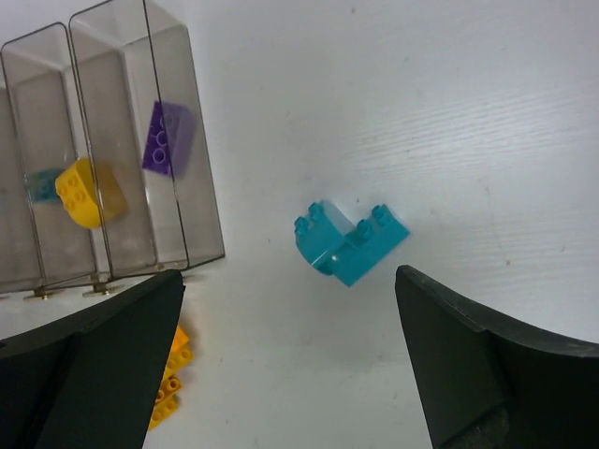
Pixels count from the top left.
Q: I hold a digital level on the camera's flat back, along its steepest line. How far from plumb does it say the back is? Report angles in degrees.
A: 73
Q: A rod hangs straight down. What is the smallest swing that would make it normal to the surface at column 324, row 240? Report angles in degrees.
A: 14
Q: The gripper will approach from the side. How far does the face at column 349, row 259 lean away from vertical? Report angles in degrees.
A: 59
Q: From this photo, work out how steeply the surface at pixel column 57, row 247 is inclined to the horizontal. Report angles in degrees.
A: 0
